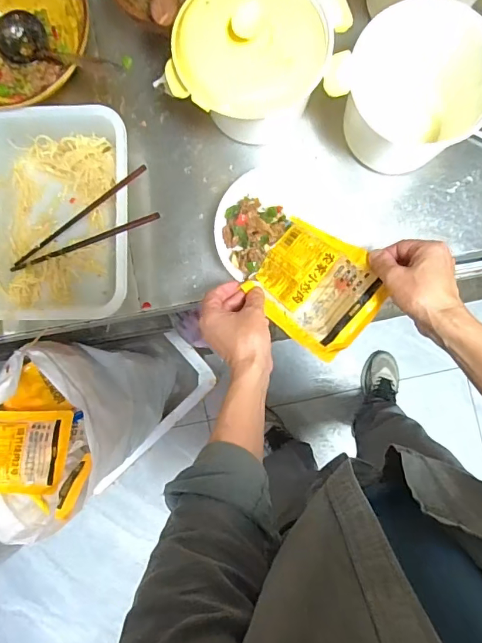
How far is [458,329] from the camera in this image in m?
0.44

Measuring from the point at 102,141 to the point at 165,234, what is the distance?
15.4cm

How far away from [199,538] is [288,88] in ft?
1.62

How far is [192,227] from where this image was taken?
65.0cm

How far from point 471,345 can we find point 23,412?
0.74 metres

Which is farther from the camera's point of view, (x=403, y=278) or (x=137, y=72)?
(x=137, y=72)

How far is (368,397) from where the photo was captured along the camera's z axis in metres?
1.32

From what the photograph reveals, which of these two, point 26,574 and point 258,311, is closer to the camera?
point 258,311

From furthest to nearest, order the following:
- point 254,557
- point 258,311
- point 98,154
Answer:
point 98,154 > point 258,311 > point 254,557

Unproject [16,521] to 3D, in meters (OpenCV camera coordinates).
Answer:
(-0.422, 0.376, 0.792)

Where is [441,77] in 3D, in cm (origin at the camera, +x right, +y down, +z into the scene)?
(24.7, -30.0, 57.9)

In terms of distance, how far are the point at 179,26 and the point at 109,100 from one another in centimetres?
19.4

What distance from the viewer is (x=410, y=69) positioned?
574 mm

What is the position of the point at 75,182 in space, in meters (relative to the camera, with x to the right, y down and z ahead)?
(-0.242, -0.201, 0.651)

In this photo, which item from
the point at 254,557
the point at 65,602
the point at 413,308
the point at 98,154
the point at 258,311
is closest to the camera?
the point at 254,557

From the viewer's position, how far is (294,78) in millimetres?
526

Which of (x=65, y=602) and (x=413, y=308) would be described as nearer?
(x=413, y=308)

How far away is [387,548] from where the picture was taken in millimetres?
310

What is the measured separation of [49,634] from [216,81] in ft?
5.33

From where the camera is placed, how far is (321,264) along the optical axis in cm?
55.9

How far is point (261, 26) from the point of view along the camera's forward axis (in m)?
0.51

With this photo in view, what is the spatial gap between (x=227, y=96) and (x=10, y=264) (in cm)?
37.9

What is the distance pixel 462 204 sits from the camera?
64.9 cm
